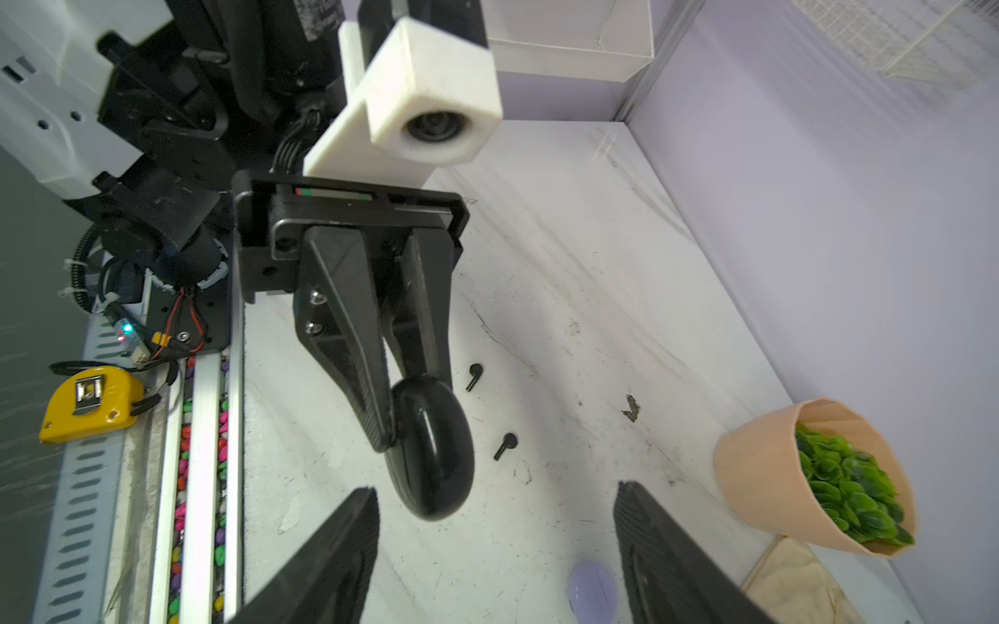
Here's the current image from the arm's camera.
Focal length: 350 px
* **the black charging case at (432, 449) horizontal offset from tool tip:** 2 centimetres left
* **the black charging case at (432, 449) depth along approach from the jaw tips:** 2 centimetres
